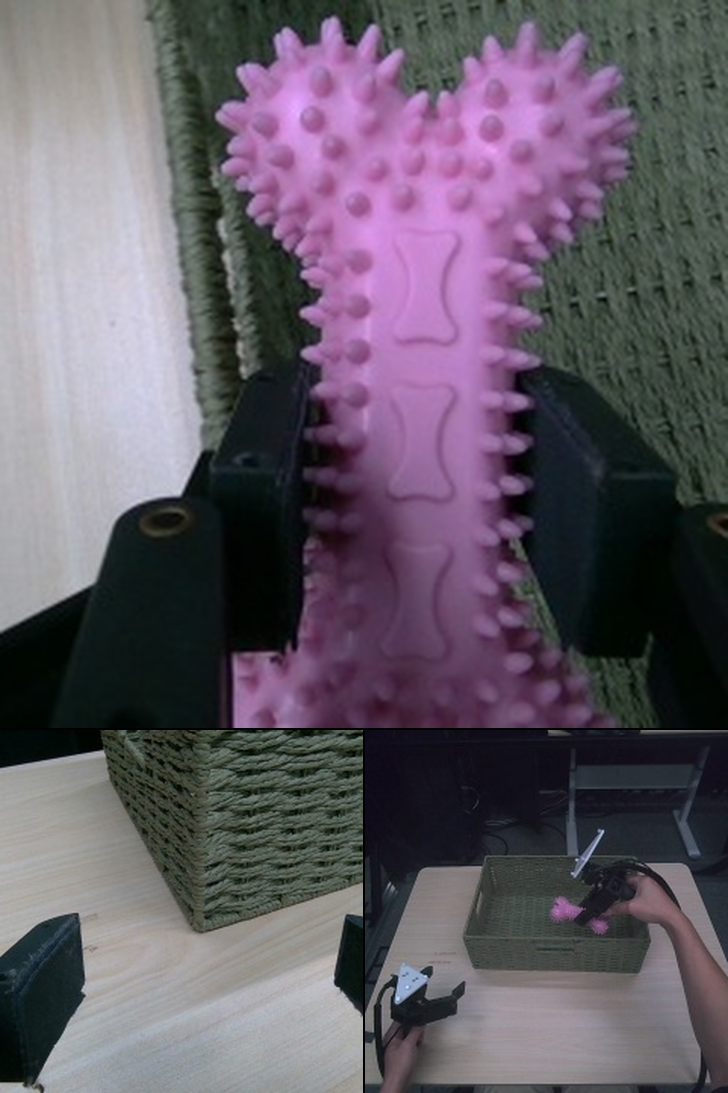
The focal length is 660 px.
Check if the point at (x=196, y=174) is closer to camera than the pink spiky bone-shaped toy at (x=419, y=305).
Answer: Nope.
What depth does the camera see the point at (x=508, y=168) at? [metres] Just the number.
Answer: 0.079
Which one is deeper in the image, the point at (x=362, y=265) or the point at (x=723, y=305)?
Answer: point at (x=723, y=305)
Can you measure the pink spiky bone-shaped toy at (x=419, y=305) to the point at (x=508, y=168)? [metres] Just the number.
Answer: 0.019
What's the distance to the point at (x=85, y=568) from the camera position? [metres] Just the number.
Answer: 0.249
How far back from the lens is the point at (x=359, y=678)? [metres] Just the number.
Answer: 0.072
